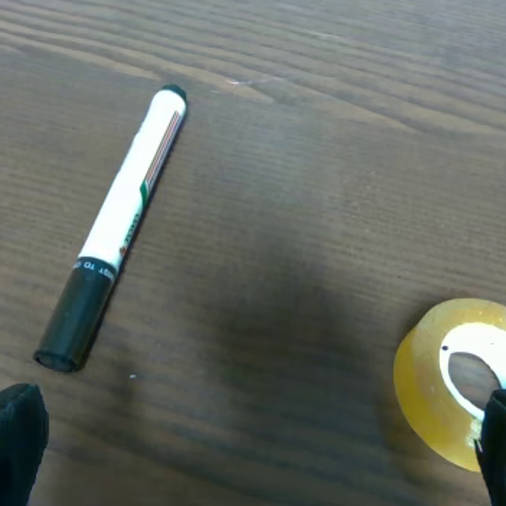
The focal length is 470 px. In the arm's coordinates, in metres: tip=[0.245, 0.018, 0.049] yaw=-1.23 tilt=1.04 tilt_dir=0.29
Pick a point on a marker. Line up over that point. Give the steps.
Marker: pixel (69, 335)
Going straight down, the gripper lands at: (235, 464)
Offset right in the picture ≈ -0.059 m
Offset up in the picture ≈ 0.038 m
Picture right, in the arm's axes = (cos(yaw), sin(yaw)) = (cos(-1.23), sin(-1.23)) = (0.334, -0.942)
Picture up, in the arm's axes = (-sin(yaw), cos(yaw)) = (0.942, 0.334)
Move = offset right × picture right + offset up × picture up = -0.059 × (0.334, -0.942) + 0.038 × (0.942, 0.334) = (0.016, 0.068) m
New position = tip + move = (0.245, 0.018) + (0.016, 0.068) = (0.261, 0.086) m
Length of the move = √(0.016² + 0.068²) = 0.070 m
Already lined up (within 0.02 m)? 0.070 ≥ 0.02, so no
